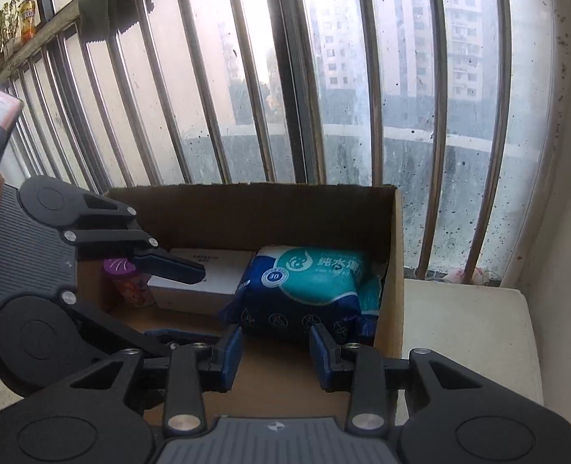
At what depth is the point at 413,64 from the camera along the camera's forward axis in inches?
18.49

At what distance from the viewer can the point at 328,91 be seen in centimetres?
57.2

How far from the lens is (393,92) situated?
0.516 m

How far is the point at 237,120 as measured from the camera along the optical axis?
2.173ft

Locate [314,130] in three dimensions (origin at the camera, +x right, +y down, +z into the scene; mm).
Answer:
(61, -215, 639)

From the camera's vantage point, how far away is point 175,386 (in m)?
0.066

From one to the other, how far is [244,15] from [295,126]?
0.870ft

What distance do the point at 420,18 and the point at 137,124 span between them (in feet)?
2.355

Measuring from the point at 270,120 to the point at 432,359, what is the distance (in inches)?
24.78

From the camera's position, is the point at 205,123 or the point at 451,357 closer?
the point at 451,357

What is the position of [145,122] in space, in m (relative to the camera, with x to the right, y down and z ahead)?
(-0.363, -0.294, 0.733)

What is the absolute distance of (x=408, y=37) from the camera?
440 mm

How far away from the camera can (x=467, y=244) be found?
25.43 inches

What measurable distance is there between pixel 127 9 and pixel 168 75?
204 mm

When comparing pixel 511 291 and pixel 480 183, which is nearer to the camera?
pixel 511 291

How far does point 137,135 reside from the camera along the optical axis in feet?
2.535

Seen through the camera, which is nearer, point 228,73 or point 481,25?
point 481,25
